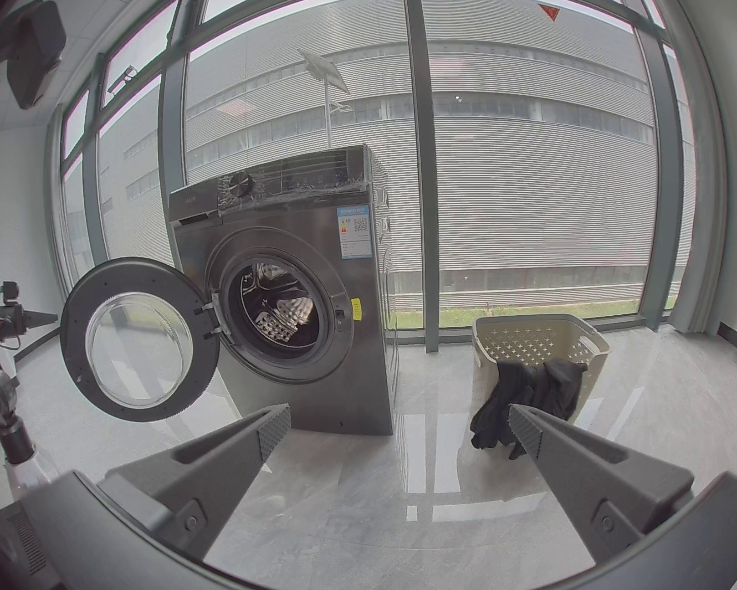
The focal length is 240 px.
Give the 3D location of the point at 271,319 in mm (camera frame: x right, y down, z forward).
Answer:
(-393, 98, 928)

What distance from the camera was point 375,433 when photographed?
2.342 feet

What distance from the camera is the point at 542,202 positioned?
2.980ft

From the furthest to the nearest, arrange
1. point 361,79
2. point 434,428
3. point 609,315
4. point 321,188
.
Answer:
point 609,315, point 361,79, point 434,428, point 321,188

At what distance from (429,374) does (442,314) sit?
0.363 metres

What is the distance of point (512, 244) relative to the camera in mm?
1019

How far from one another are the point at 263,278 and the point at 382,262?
1.883 ft

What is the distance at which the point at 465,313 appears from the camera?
119.7 centimetres

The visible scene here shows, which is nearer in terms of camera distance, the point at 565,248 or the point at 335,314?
the point at 335,314

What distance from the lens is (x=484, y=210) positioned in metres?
0.987

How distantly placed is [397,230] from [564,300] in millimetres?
1018

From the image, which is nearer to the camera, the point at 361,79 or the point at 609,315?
the point at 361,79

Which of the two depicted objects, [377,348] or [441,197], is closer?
[377,348]

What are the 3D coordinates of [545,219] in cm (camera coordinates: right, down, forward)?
(86.2, -36.9, 93.6)

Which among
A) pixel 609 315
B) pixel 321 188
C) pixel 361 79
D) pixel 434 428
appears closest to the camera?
pixel 321 188

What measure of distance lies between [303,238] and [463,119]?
3.049 feet

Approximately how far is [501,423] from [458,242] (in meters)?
0.828

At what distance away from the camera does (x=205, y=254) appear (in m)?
0.582

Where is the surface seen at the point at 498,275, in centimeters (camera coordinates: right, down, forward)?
(65.9, -9.6, 109.4)

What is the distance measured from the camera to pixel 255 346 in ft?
2.222

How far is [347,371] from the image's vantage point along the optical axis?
628mm

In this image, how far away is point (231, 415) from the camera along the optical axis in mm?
854

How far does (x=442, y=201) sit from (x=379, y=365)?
0.803 m
